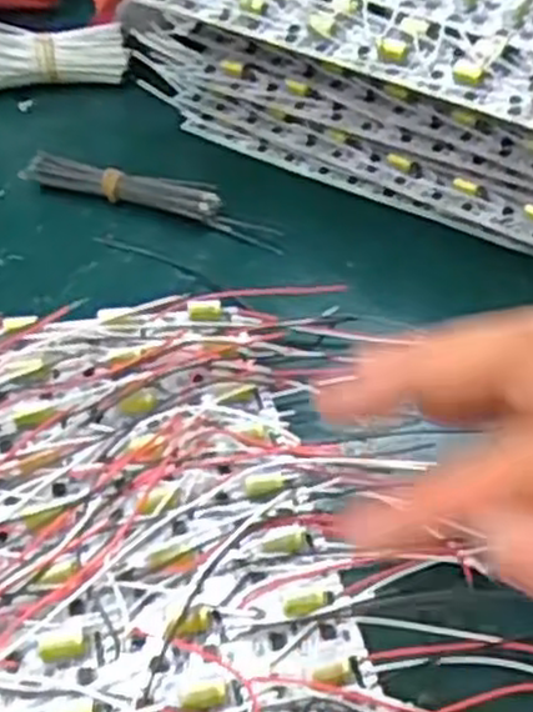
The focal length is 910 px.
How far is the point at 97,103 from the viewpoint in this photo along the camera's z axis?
50.7 cm

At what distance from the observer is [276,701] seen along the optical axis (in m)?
0.241

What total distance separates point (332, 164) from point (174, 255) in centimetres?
10.1

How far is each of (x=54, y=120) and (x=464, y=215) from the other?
8.81 inches

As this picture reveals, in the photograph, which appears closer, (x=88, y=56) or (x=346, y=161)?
(x=346, y=161)

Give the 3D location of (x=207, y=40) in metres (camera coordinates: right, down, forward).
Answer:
(-0.030, -0.158, 0.473)

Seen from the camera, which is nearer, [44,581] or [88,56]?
[44,581]

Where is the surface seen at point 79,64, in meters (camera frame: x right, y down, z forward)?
(-0.101, -0.156, 0.503)

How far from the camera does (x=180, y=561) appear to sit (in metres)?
0.267

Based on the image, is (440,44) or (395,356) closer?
(395,356)

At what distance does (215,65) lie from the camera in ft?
1.552

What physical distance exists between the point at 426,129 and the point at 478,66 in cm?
4.0

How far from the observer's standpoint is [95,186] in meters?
0.429

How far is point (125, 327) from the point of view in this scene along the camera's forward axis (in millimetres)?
347

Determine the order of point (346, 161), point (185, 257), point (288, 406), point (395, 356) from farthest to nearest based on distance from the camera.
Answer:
point (346, 161) → point (185, 257) → point (288, 406) → point (395, 356)

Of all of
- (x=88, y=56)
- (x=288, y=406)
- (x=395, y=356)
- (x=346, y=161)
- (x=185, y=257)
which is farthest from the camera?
(x=88, y=56)

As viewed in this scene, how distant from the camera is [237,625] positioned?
0.849 feet

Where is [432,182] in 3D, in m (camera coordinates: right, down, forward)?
(0.077, -0.079, 0.429)

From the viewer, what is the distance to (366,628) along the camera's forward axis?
0.860 ft

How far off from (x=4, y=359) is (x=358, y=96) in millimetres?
212

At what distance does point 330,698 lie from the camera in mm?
241

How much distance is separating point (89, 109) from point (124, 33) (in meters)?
0.046

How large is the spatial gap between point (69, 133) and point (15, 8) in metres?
0.132
